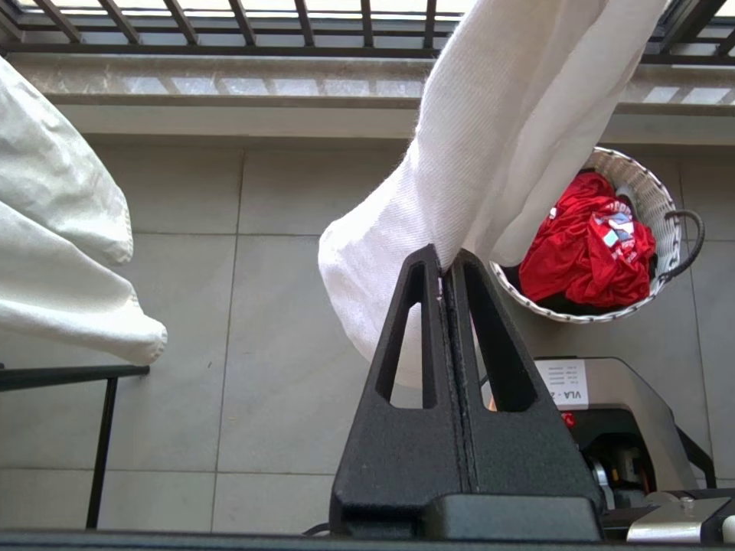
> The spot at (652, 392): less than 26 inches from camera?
no
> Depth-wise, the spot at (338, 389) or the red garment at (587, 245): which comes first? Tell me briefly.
The red garment at (587, 245), I think.
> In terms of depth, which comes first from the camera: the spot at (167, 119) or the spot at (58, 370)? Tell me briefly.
The spot at (58, 370) is in front.
